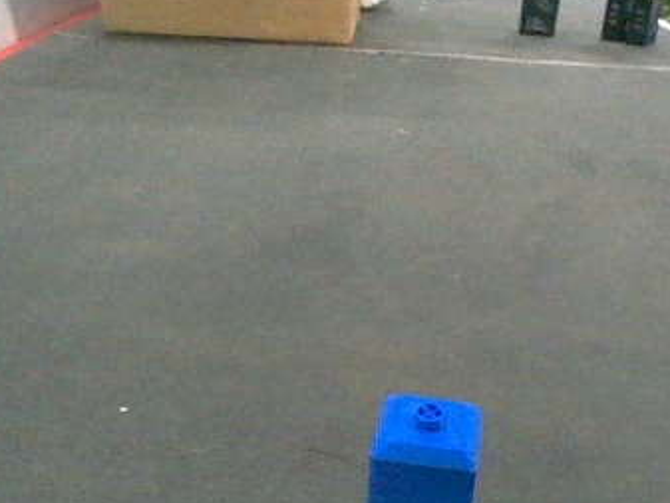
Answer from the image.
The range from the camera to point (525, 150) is 98 cm.
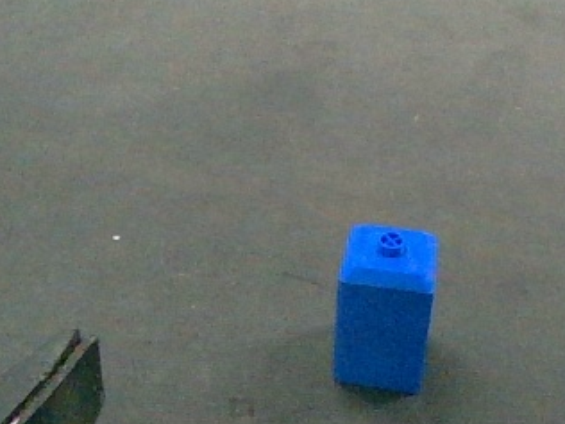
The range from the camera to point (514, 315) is 42 cm.
